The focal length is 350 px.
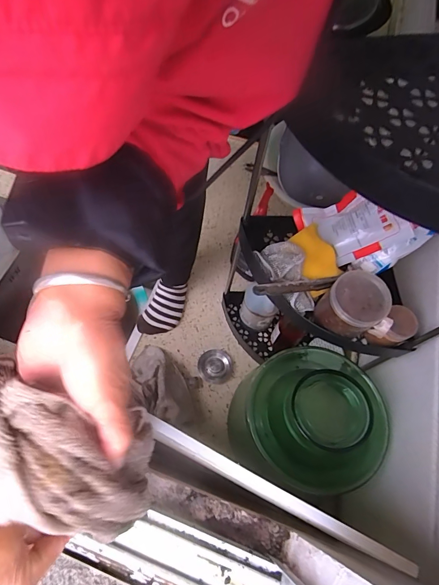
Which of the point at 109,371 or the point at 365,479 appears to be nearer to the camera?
the point at 109,371

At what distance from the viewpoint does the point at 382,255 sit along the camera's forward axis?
0.58m

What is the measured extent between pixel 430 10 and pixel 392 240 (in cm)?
54.7

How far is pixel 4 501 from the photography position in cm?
19.5

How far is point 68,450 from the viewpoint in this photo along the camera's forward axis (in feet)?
0.67

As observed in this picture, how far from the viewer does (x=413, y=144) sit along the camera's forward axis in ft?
1.01

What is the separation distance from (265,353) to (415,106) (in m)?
0.61

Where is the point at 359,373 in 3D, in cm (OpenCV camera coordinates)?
(22.7, 13.3, 57.3)

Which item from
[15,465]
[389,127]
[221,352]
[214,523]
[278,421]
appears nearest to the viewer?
[15,465]

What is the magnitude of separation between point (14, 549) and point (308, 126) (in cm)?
42.3

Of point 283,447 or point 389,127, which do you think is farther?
point 283,447

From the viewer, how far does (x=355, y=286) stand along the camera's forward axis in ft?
1.66

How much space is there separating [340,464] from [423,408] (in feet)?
0.46

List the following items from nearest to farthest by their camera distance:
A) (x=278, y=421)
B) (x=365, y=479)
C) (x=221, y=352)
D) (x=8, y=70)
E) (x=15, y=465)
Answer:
(x=8, y=70)
(x=15, y=465)
(x=365, y=479)
(x=278, y=421)
(x=221, y=352)

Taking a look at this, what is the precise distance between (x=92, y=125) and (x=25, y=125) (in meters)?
0.02

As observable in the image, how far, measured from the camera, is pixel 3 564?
0.21 metres

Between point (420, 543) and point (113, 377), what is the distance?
42.8cm

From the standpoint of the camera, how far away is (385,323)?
0.52m

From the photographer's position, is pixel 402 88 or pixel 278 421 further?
pixel 278 421

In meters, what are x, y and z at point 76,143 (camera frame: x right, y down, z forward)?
(-0.049, -0.051, 0.123)

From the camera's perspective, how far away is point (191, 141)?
0.28m

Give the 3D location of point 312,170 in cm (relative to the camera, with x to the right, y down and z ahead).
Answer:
(22.6, -29.3, 88.8)

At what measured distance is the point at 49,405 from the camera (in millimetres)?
214
